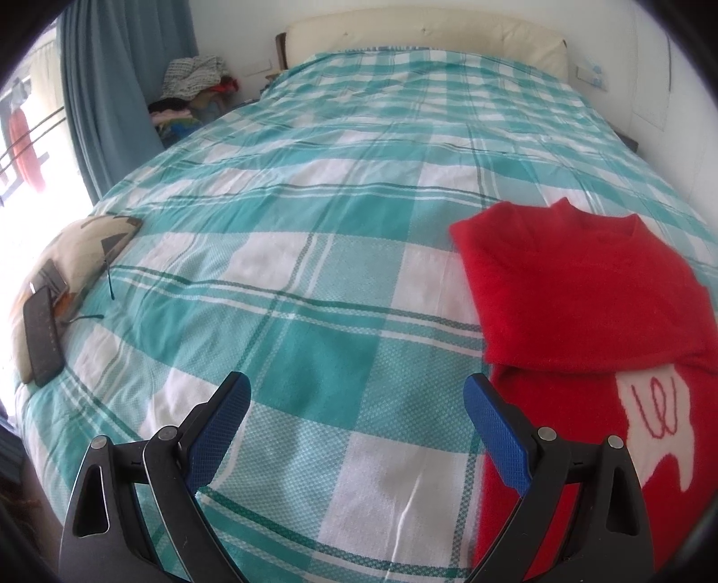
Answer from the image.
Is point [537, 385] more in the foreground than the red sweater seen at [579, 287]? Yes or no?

Yes.

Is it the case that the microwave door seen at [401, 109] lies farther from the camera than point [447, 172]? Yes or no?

I'd need a view that shows the microwave door, and this one doesn't.

